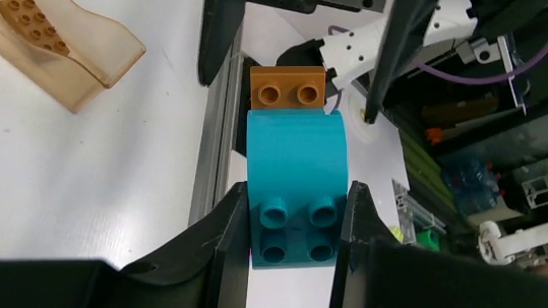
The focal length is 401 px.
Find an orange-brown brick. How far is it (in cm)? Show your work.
Location: (287, 87)
Endpoints: (250, 87), (325, 87)
Span in pixels = 325 − 250 = 75 px
Real span ≈ 3.1 cm
Depth = focal length × real span / span in pixels = 401 × 3.1 / 75 = 16.6 cm
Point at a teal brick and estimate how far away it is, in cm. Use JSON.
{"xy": [296, 164], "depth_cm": 12.7}
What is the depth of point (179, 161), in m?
0.477
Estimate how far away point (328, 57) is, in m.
0.536
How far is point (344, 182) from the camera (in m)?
0.128
